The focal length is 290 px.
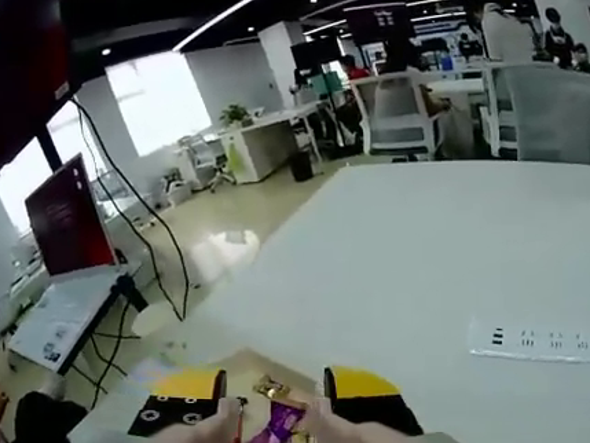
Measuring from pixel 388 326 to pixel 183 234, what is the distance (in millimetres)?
3047

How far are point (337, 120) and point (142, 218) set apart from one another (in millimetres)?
3222

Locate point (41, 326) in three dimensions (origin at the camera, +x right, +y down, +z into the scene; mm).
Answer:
(-514, 212, 395)

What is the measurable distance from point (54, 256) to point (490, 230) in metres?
0.94

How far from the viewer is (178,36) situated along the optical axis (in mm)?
4033

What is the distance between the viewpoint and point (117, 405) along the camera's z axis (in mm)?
322

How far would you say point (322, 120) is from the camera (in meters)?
4.04

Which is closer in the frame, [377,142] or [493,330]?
[493,330]

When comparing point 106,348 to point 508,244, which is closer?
point 508,244

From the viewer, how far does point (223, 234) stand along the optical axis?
2734 mm

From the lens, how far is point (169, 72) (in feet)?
14.48

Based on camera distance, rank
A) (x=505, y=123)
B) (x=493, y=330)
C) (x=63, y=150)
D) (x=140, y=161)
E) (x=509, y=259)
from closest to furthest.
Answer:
(x=493, y=330)
(x=509, y=259)
(x=505, y=123)
(x=63, y=150)
(x=140, y=161)

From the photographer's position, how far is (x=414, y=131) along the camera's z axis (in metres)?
1.73

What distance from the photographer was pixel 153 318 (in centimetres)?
37.6

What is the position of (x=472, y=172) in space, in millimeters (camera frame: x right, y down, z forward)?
(463, -130, 649)

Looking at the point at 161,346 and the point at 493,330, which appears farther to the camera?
the point at 161,346

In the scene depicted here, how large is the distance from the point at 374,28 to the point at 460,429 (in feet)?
8.62

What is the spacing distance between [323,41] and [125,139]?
3.26 metres

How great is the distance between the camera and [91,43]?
2516 millimetres

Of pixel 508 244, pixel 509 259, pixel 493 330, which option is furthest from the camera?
pixel 508 244

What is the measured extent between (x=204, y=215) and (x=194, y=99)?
9.012ft

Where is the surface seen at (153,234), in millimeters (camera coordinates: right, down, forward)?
(-1808, 158, 3406)

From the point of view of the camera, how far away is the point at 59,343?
33.6 cm
